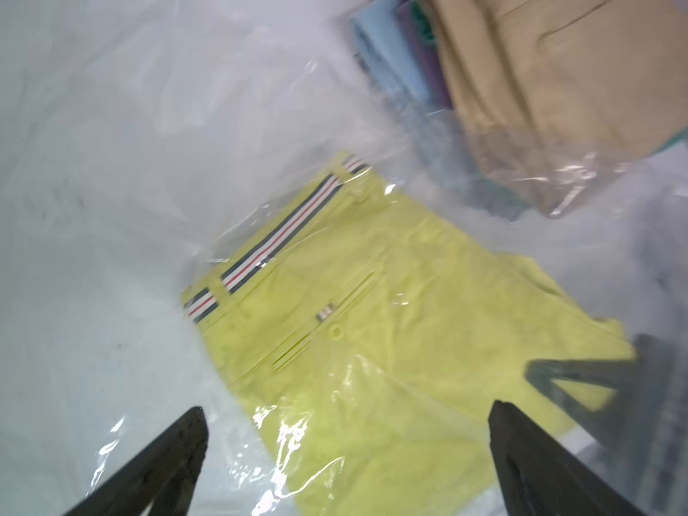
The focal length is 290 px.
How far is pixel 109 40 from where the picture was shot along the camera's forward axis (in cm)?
33.1

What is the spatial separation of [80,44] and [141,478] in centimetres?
44.6

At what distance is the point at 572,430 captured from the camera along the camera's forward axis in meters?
0.202

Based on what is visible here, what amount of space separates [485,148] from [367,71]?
0.620ft

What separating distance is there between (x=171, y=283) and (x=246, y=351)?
0.115 m

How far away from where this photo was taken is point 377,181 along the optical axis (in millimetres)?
268

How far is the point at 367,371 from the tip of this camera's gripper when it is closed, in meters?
0.156

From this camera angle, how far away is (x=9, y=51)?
0.316 m

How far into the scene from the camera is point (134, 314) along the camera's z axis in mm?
293

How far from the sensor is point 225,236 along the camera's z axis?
1.034 feet

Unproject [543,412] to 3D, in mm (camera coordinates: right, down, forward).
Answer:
(145, 105, 206)

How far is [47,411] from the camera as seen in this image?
0.273m

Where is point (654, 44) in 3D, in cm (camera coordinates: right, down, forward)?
(29.9, -19.2, 26.6)

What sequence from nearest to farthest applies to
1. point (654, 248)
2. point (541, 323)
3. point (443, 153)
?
point (541, 323)
point (443, 153)
point (654, 248)

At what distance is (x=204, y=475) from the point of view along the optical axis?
28.1 centimetres

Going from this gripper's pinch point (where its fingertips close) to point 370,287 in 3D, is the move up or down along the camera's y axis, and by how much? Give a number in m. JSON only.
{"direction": "up", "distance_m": 0.026}

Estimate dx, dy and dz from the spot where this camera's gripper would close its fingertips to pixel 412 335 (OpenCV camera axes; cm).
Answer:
(5.4, 1.1, 14.5)

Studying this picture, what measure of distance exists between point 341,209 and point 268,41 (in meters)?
0.244

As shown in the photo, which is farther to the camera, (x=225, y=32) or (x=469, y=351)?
(x=225, y=32)

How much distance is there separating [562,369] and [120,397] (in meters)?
0.379

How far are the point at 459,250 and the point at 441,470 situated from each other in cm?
16.3

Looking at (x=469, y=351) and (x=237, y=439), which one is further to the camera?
(x=237, y=439)

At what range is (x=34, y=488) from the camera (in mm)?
264

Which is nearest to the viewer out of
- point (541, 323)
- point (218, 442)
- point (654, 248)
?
point (541, 323)

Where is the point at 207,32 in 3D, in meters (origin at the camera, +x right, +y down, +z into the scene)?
(-0.163, -0.253, 0.348)

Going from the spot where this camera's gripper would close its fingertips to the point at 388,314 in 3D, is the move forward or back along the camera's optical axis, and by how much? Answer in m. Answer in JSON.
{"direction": "forward", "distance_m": 0.153}

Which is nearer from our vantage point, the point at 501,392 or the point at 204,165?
the point at 501,392
